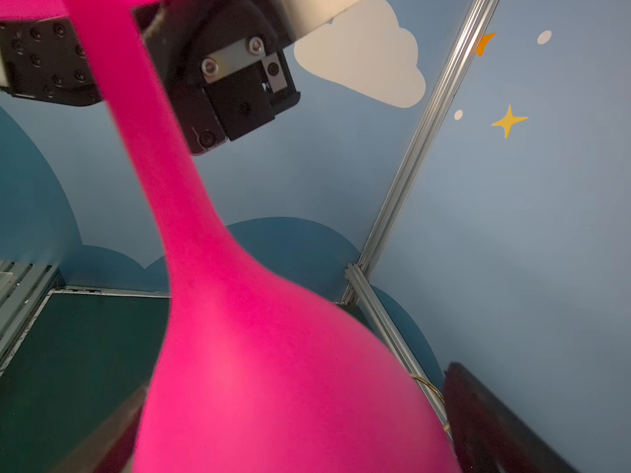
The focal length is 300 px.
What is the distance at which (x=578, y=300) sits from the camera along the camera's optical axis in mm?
432

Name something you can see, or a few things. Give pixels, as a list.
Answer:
- glass bowl (267, 380)

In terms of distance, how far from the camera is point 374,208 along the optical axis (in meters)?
0.789

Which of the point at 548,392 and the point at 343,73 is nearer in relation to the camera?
the point at 548,392

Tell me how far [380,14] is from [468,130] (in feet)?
0.918

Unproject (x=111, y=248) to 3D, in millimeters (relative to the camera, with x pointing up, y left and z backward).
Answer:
(-23, 453, -638)

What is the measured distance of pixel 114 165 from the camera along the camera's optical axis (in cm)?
55.5

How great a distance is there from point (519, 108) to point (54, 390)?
2.841 feet

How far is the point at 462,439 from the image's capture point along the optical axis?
3.52 inches

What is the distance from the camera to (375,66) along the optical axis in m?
0.599

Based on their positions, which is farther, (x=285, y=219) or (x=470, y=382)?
(x=285, y=219)

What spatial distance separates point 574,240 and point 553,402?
0.217m

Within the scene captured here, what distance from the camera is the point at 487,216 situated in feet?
1.839

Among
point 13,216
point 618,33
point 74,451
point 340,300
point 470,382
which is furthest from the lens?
point 340,300

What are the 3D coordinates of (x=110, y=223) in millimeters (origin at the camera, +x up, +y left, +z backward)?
(27, 437, -609)

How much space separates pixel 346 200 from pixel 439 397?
431 millimetres

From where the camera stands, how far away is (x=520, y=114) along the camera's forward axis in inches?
20.35

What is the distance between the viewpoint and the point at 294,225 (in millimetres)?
743
